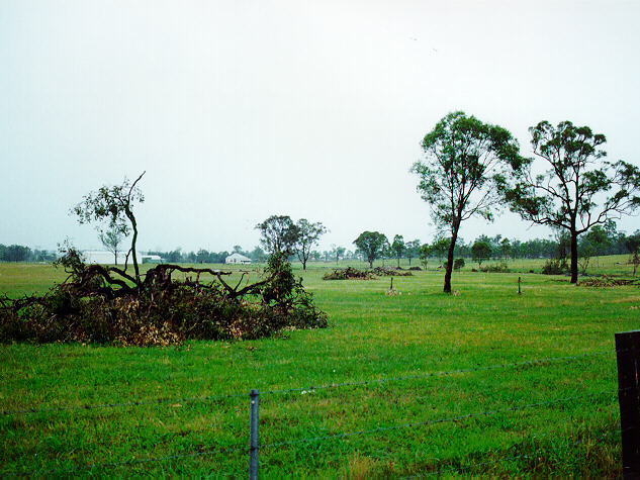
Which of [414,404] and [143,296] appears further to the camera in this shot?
[143,296]

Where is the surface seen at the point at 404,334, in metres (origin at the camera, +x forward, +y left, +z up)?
(15.43, -2.76, -3.10)

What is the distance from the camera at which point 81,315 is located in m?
14.1

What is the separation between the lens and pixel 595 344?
530 inches

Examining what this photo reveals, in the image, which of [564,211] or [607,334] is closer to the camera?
[607,334]

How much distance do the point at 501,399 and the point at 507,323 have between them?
35.3ft

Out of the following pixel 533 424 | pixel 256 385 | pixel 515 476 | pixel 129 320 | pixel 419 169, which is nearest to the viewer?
pixel 515 476

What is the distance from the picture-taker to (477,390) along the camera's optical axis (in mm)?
8832

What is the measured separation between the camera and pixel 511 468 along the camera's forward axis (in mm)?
5665

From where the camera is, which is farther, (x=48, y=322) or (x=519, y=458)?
(x=48, y=322)

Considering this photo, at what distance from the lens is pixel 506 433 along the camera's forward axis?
264 inches

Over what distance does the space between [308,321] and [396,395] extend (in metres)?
9.39

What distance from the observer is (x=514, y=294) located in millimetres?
32781

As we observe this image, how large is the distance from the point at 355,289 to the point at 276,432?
35043mm

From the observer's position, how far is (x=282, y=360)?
38.1 ft

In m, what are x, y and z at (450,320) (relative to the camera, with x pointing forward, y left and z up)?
(19.29, -5.28, -3.29)

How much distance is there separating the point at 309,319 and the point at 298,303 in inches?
37.9

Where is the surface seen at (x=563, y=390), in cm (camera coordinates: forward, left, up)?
(883, -449, -278)

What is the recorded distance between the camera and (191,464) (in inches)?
226

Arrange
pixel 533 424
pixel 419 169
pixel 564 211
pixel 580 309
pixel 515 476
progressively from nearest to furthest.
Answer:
pixel 515 476
pixel 533 424
pixel 580 309
pixel 419 169
pixel 564 211

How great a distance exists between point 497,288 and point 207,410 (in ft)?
120

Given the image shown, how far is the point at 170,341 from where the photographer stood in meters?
13.8

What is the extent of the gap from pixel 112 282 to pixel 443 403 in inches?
474
